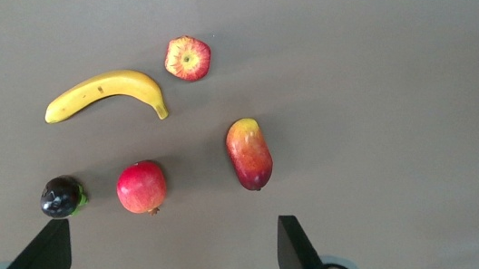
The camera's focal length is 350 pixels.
[INFO] TCP to the banana seen at (107, 94) along tool axis: 37.1 cm
[INFO] measured fingertip distance to the fruits seen at (141, 187): 38.6 cm
[INFO] the banana seen at (107, 94) left or right of hand: left
[INFO] the banana seen at (107, 94) vertical offset from gripper line, end-effector frame: up by 2.6 cm
[INFO] the apple seen at (188, 58) distance (gripper tips): 35.6 cm
